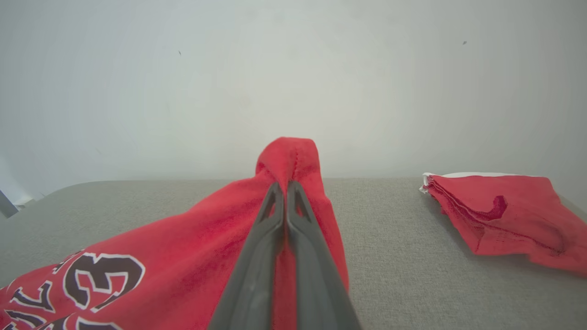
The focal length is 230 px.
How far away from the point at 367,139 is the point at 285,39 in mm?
270

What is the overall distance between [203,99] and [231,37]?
154mm

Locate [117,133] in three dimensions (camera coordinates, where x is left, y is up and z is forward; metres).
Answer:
(0.516, 0.139, 0.634)

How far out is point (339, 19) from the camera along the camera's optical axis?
40.8 cm

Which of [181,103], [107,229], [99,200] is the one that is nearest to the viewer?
[107,229]

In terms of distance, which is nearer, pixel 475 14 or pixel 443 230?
pixel 443 230

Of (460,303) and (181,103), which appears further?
(181,103)

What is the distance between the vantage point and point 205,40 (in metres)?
0.468

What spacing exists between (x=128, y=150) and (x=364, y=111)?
2.212 ft

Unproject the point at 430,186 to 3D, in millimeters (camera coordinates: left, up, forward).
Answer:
(-187, -7, 309)

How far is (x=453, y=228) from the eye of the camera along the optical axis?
0.903 ft

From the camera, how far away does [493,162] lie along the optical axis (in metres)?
0.485

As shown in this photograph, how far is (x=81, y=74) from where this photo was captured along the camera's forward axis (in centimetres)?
56.4

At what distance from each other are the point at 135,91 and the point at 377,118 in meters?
0.595

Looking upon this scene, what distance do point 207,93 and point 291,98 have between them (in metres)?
0.204

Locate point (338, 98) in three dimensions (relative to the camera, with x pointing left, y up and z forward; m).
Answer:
(-0.091, 0.177, 0.478)

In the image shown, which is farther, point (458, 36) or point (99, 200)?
point (99, 200)

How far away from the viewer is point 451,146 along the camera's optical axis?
48.5cm

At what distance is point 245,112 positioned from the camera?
1.748 ft

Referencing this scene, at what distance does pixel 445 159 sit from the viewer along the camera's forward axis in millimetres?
501

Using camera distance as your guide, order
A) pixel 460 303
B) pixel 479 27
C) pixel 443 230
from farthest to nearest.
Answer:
pixel 479 27 > pixel 443 230 > pixel 460 303

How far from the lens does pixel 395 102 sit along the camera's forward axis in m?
0.463

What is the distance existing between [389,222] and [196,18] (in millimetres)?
532
